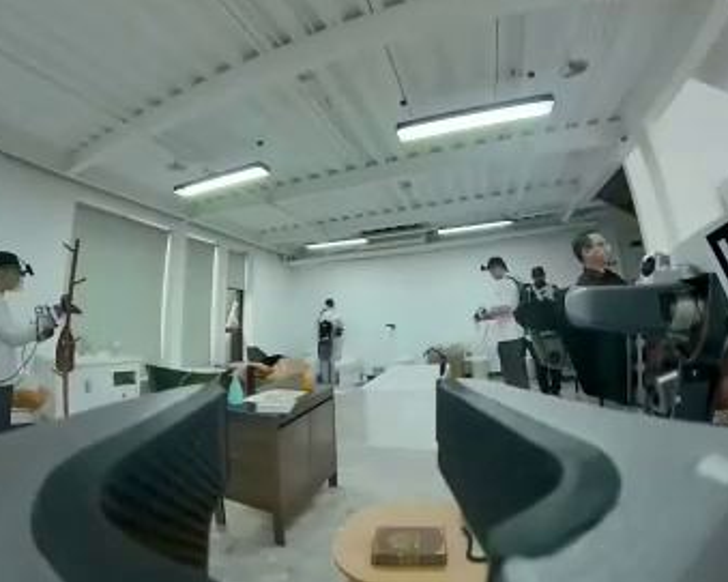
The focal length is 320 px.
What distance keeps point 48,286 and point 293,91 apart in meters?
3.133

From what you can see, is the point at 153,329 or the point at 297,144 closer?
the point at 297,144

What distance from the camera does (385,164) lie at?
3361mm

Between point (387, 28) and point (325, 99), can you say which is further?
point (325, 99)

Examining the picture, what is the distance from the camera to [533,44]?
1.663m

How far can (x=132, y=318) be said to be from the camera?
3586mm

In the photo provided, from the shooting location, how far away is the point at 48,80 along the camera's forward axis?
1378mm

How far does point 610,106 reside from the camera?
2.362 metres

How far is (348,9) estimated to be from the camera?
4.495ft

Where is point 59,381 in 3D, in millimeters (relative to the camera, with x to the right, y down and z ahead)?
(-2683, 945, 2214)

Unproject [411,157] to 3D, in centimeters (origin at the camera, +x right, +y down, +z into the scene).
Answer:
(53.0, -142.0, 327.0)

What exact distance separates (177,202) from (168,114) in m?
2.393

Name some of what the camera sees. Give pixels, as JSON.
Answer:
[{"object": "book", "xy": [409, 546]}]

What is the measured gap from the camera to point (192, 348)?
461.9cm

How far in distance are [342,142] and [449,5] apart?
1.744 meters

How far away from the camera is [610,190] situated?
386.4 cm

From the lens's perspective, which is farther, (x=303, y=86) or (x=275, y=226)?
(x=275, y=226)

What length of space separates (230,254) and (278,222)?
1.131m
